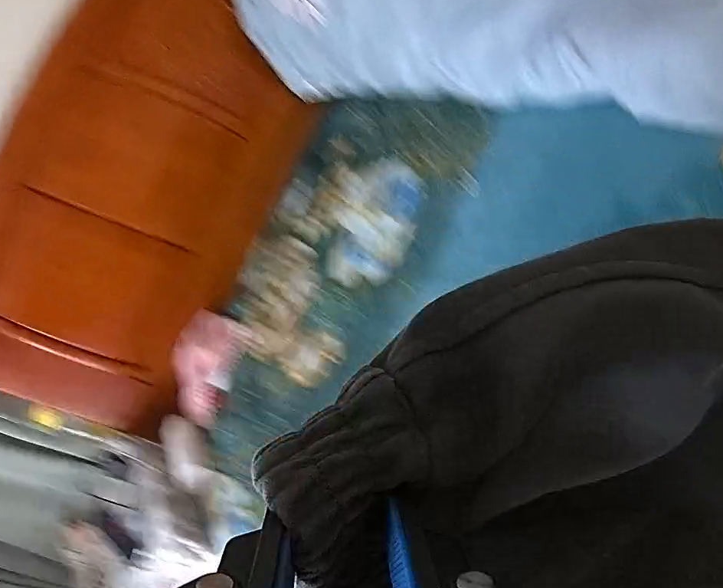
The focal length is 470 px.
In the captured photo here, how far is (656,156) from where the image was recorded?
338 millimetres

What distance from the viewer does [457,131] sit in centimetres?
56.7

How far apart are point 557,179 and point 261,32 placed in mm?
704

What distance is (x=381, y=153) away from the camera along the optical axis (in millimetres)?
693

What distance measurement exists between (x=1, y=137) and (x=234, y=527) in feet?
2.775

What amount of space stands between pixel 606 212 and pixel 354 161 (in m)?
0.464

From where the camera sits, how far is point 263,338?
764 millimetres

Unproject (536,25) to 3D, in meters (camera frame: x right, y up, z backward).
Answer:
(0.185, 0.292, -0.417)

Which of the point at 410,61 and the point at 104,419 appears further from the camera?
the point at 104,419

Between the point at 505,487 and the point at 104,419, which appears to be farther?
the point at 104,419

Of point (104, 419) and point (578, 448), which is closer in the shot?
point (578, 448)

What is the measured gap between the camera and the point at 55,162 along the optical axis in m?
0.746

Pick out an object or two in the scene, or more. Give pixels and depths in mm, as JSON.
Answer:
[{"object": "dark grey garment", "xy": [683, 385], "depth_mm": 117}]

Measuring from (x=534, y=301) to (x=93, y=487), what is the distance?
3.702 feet

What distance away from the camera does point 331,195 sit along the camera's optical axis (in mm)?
766

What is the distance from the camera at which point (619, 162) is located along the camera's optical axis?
1.210 feet

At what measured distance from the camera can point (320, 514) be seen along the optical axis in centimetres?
9.6

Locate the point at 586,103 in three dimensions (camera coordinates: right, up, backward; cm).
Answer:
(23.1, 20.5, -42.0)
